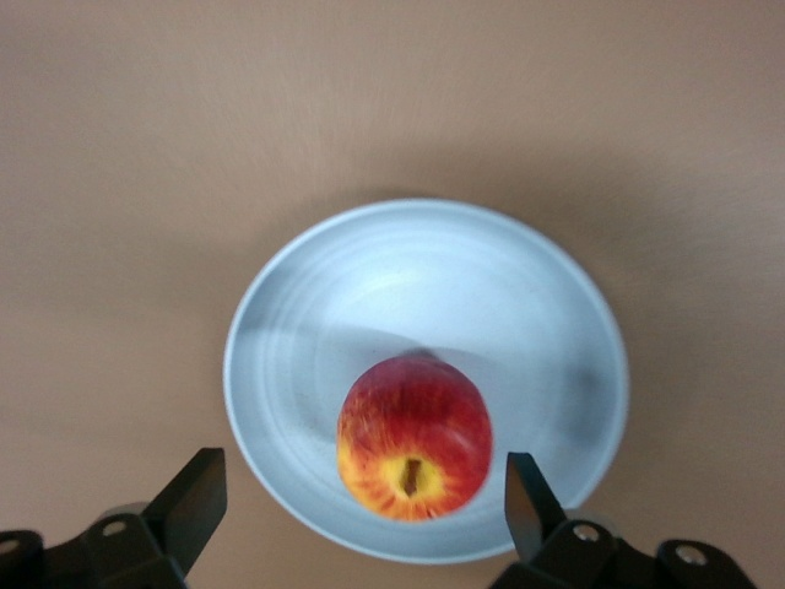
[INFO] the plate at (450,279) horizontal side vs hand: right
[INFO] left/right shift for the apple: right by 18 mm
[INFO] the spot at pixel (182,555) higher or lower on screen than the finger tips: lower
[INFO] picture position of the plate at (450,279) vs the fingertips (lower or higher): higher
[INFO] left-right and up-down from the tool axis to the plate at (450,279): right by 37 mm and up by 66 mm
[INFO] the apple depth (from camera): 196 mm
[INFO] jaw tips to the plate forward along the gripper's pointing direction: 74 mm
